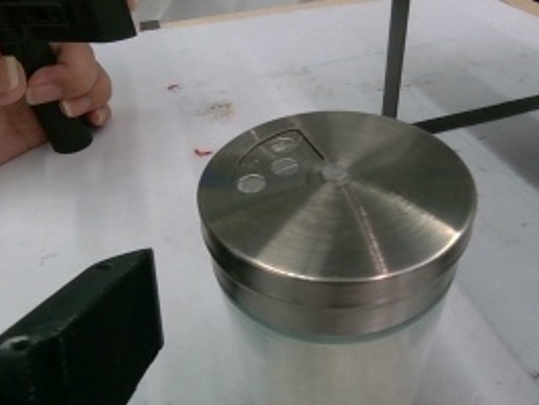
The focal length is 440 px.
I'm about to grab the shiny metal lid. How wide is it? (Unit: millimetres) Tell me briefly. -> The shiny metal lid has a width of 42 mm.
